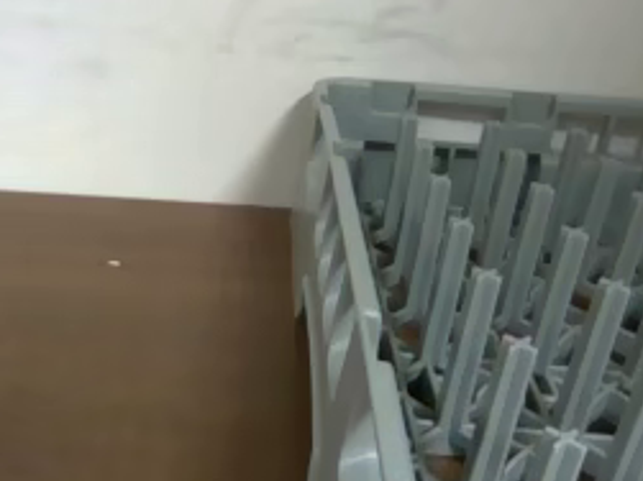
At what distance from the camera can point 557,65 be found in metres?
0.611

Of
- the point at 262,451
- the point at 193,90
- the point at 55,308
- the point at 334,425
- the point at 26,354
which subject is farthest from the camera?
the point at 193,90

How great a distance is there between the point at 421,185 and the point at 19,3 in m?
0.293

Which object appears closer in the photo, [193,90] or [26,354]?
[26,354]

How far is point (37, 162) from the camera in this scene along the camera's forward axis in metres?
0.595

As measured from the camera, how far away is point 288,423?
398 millimetres

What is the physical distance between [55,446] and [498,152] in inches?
15.00

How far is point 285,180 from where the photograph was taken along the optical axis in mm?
624

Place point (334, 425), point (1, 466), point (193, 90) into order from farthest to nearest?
1. point (193, 90)
2. point (1, 466)
3. point (334, 425)

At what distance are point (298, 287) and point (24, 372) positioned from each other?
173 mm

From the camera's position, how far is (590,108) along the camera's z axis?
0.607 metres

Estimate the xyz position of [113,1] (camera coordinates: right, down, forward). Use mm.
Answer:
(-141, -161, 555)

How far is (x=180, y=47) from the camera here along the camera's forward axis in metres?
0.573

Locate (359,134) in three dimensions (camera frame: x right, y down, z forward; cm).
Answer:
(2.3, -7.1, 57.7)

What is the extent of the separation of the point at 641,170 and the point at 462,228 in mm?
224

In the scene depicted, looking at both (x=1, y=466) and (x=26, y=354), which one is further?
(x=26, y=354)

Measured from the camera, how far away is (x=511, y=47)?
0.602 m

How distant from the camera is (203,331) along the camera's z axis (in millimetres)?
463

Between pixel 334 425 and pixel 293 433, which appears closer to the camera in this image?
pixel 334 425

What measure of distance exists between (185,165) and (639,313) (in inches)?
12.49

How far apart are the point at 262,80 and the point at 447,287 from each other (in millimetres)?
230

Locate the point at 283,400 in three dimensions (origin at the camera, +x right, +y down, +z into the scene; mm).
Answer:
(-20, 80, 414)

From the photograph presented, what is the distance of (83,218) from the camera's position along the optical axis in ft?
1.892
